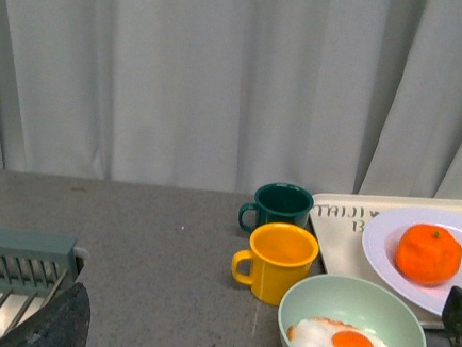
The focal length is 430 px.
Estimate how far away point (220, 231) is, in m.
0.606
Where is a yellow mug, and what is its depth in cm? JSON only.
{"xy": [282, 253], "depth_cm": 50.4}
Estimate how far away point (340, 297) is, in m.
0.448
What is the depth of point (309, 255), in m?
0.471
